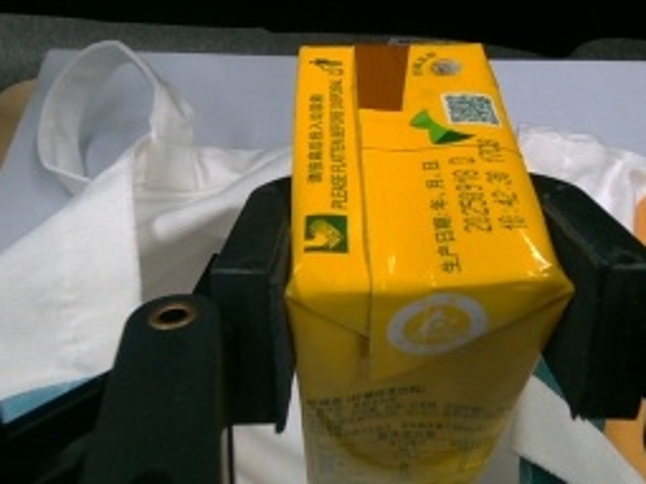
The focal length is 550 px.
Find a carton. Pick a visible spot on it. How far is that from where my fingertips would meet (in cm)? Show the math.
Where the fingertips would meet: pixel (407, 222), depth ≈ 11.2 cm
Carton: pixel (429, 287), depth ≈ 6.5 cm
Ahead = object depth - fingertip depth = 6.5 - 11.2 = -4.7 cm
Right of the fingertips ≈ -0.1 cm
Down from the fingertips ≈ 0.4 cm
Distance = √(ahead² + right² + down²) = √((-4.7)² + (-0.1)² + 0.4²) = 4.7 cm
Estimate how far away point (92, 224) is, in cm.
19.3
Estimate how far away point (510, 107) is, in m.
0.39
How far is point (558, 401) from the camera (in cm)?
16.4
